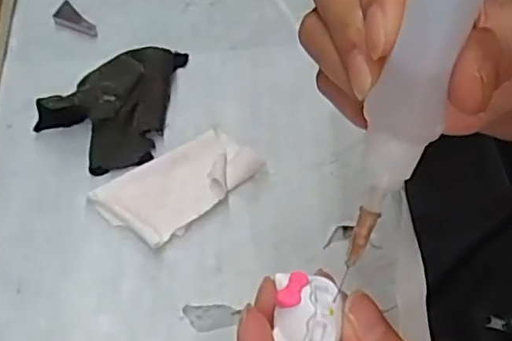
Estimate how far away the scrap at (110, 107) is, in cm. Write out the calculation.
Opposite edges: (37, 132), (182, 53)
Real size ≈ 9.5 cm
Size in pixels = sqrt((182 - 37)^2 + (132 - 53)^2) = 165 px
Focal length ≈ 610 px
Depth = focal length * real size / size in pixels = 610 * 9.5 / 165 = 35.1 cm
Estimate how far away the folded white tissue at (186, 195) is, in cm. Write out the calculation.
Opposite edges: (116, 226), (244, 145)
Real size ≈ 8.2 cm
Size in pixels = sqrt((244 - 116)^2 + (226 - 145)^2) = 151 px
Depth = focal length * real size / size in pixels = 610 * 8.2 / 151 = 33.1 cm
